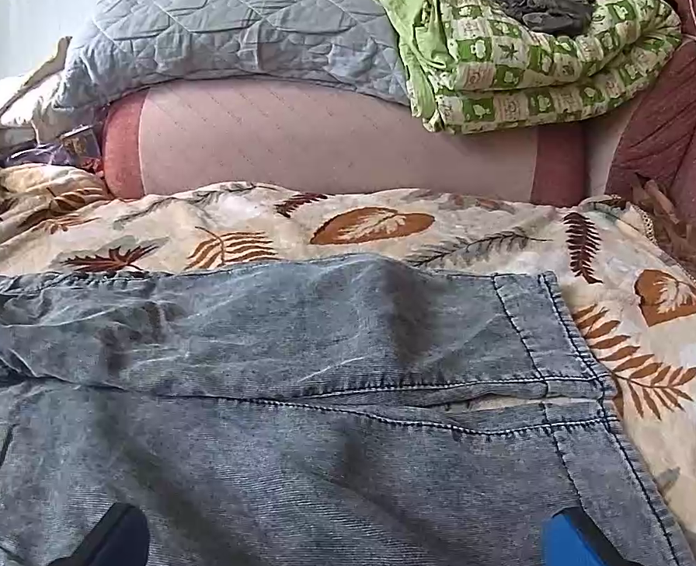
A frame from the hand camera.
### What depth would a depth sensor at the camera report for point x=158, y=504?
8.6 inches

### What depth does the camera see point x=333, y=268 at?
16.1 inches

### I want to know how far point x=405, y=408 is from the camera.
11.9 inches

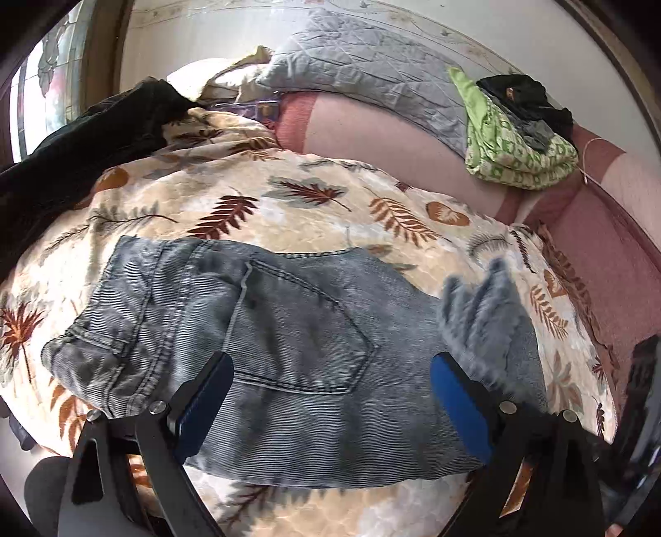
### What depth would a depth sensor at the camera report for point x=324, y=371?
7.4 inches

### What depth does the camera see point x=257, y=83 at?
19.3 inches

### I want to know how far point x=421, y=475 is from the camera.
5.1 inches

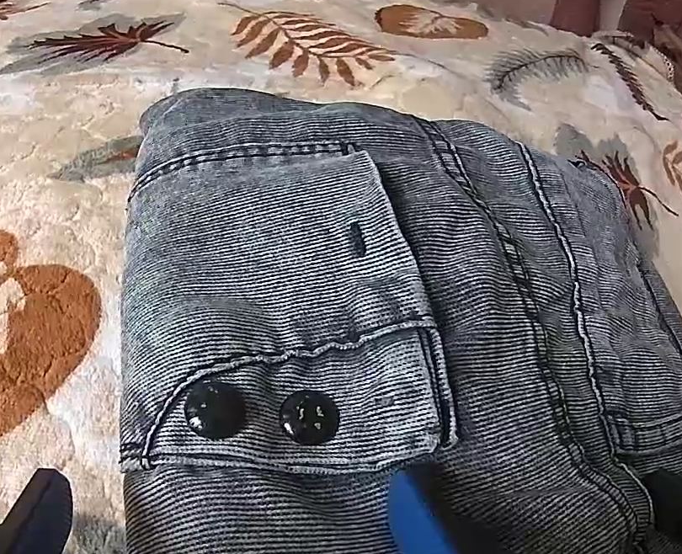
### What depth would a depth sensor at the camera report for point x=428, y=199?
6.5 inches

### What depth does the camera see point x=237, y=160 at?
6.8 inches

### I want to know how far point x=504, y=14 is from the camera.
24.0 inches

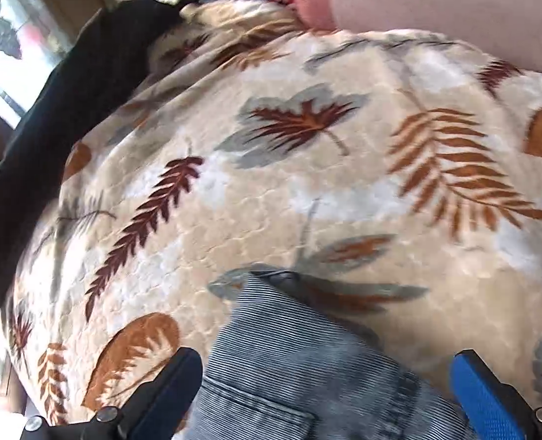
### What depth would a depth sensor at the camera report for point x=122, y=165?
14.2 inches

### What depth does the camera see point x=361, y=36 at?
14.8 inches

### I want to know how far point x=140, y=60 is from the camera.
20.9 inches

